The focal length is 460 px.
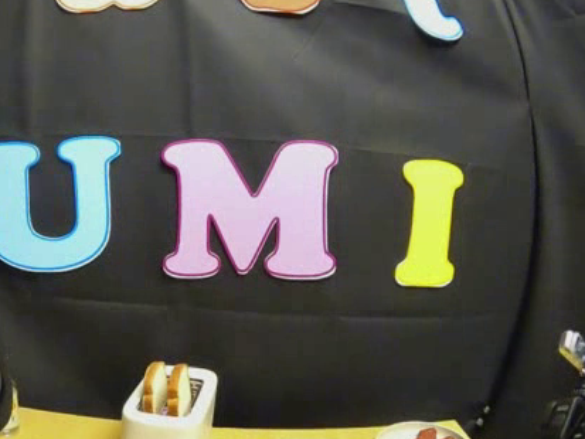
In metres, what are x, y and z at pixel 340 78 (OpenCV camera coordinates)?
(0.132, -0.335, 0.963)

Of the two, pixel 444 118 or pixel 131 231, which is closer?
pixel 131 231

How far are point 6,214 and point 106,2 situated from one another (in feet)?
1.94

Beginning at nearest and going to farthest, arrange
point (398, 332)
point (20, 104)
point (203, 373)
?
point (203, 373), point (20, 104), point (398, 332)

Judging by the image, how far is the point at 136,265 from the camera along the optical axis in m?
0.88

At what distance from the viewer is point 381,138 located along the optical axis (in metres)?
0.98

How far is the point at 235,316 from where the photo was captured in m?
0.93

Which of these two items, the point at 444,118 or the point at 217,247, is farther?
the point at 444,118

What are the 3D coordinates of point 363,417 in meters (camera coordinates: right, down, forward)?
(0.213, 0.497, 1.001)

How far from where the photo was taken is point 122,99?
2.856ft

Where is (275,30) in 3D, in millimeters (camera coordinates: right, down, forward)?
(6, -456, 936)

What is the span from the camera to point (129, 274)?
0.88 m

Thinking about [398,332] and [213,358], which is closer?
[213,358]

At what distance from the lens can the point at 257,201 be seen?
3.042 ft

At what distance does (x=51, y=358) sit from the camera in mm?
836

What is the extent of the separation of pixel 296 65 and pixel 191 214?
1.401 feet

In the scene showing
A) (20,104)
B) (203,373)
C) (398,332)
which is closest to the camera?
(203,373)

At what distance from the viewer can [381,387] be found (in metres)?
1.01

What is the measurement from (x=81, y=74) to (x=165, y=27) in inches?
8.55

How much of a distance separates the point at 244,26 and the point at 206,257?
1.850ft

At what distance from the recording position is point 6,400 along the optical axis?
40.8 cm

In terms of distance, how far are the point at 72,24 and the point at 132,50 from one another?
15.4 cm

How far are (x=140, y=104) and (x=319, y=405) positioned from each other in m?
0.83
